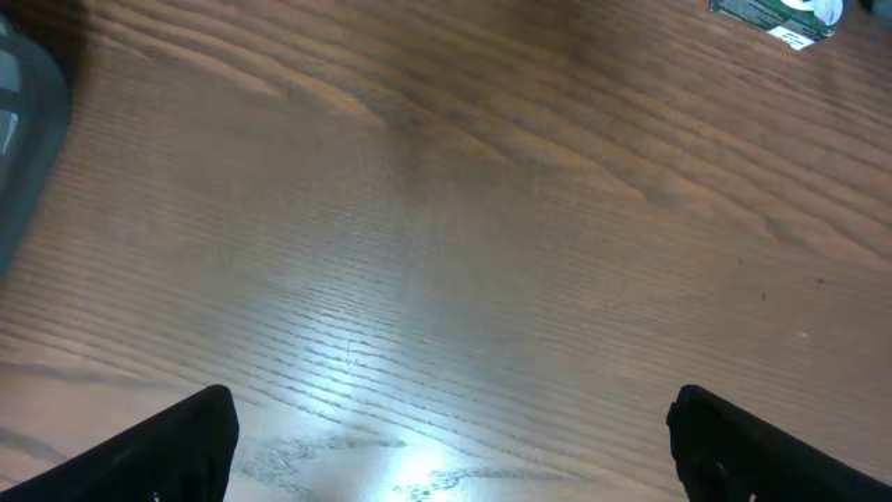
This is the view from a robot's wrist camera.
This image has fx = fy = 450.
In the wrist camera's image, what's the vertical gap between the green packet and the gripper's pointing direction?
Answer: 7.8 centimetres up.
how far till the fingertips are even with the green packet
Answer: Looks like 20.8 centimetres.
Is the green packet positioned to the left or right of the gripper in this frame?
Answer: Right, that's it.
